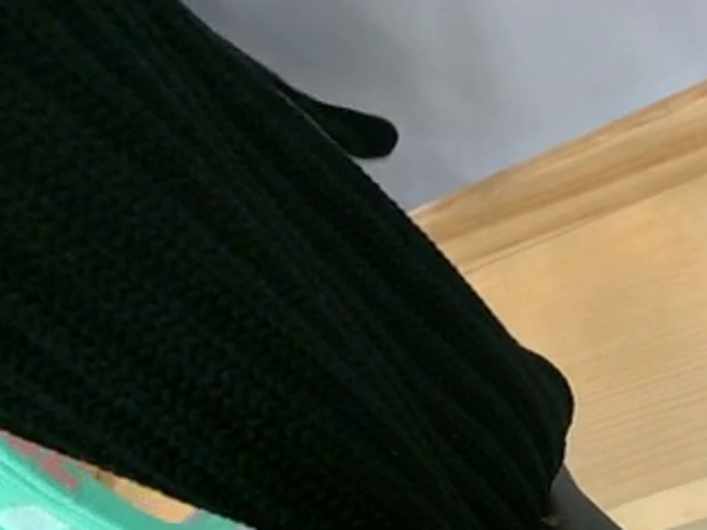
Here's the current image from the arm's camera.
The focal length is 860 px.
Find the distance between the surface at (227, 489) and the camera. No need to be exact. 0.06 meters from the camera.
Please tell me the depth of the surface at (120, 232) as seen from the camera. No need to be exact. About 0.06 meters.
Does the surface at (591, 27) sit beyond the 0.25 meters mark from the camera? Yes.
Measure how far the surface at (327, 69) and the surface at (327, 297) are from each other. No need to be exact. I'd say 0.48 meters.
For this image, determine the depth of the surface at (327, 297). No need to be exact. Approximately 0.07 meters.
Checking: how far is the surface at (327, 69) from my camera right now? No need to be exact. That's 0.53 meters.
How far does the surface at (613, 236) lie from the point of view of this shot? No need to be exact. About 0.46 meters from the camera.
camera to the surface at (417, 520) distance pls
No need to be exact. Depth: 0.07 meters.
